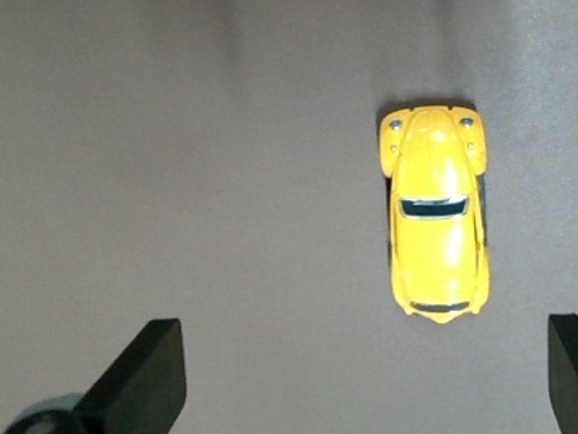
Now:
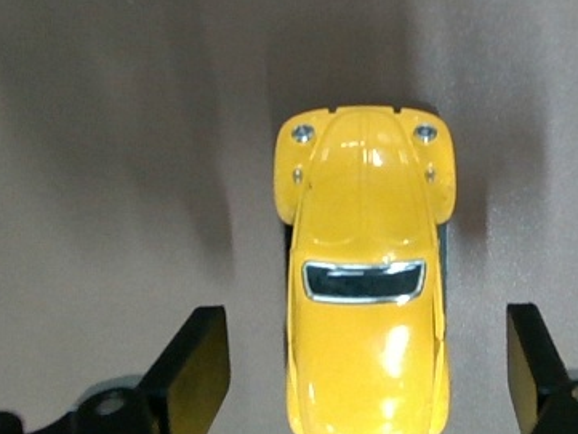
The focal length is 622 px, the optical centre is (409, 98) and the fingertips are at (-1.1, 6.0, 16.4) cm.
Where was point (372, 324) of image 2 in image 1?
[440, 231]
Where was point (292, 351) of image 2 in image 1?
[394, 249]
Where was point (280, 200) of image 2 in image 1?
[384, 163]
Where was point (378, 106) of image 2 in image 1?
[439, 105]
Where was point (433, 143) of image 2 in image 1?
[471, 128]
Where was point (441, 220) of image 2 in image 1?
[478, 172]
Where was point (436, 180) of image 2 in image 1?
[474, 149]
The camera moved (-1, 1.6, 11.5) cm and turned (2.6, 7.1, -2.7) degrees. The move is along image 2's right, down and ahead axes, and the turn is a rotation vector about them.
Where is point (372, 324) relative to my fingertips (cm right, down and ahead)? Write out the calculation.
Match in image 1: (440, 231)
Lens distortion: small
With the camera's turn undone = (440, 231) rotated by (-2.6, -7.1, 2.7) degrees = (356, 261)
Shift in y = 261 - 324 = -63 px
Pixels from centre = 261 - 98 = 163 px
Depth = (focal length * move down - pixels from centre * move ahead) / shift = (622 * 1.6 - 163 * 11.5) / (-63) = (995.2 - 1874.5) / (-63) = -879.3 / (-63) = 14.0 cm
Right of the camera = (x - centre x) * depth / focal length = (372 - 409) * 14.0 / 622 = -0.8 cm
Down from the camera = (y - centre y) * depth / focal length = (324 - 98) * 14.0 / 622 = 5.1 cm
Offset = (right, down, depth) - fingertips = (-0.8, 5.1, 14.0) - (-1.1, 6.0, 16.4) = (0.3, -0.9, -2.4) cm
Between the fingers? maybe
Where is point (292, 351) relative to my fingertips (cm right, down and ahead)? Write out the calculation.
Match in image 1: (394, 249)
Lens distortion: small
With the camera's turn undone = (394, 249) rotated by (-2.6, -7.1, 2.7) degrees = (308, 278)
Shift in y = 278 - 351 = -73 px
Pixels from centre = 278 - 98 = 180 px
Depth = (focal length * move down - pixels from centre * move ahead) / shift = (622 * 1.6 - 180 * 11.5) / (-73) = (995.2 - 2070) / (-73) = -1074.8 / (-73) = 14.7 cm
Right of the camera = (x - centre x) * depth / focal length = (292 - 409) * 14.7 / 622 = -2.8 cm
Down from the camera = (y - centre y) * depth / focal length = (351 - 98) * 14.7 / 622 = 6.0 cm
Offset = (right, down, depth) - fingertips = (-2.8, 6.0, 14.7) - (-1.1, 6.0, 16.4) = (-1.7, 0.0, -1.7) cm
Between the fingers? yes
